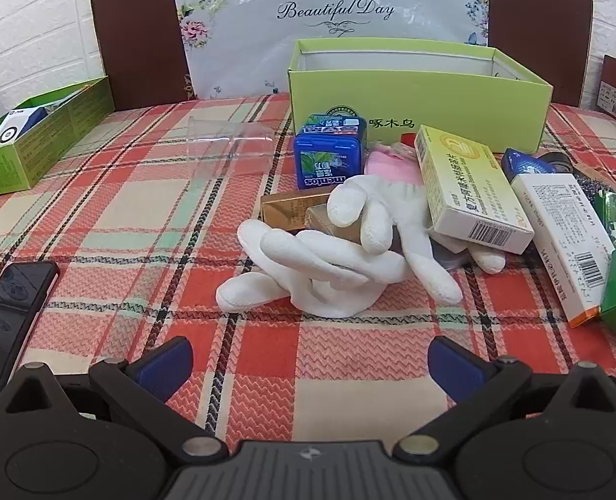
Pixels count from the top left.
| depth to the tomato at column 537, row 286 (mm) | Can't see any tomato |
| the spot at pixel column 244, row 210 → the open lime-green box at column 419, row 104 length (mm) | 194 |
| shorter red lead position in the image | Can't see any shorter red lead |
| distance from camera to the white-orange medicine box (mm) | 197 |
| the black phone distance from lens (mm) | 206 |
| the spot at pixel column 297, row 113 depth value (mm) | 337 |
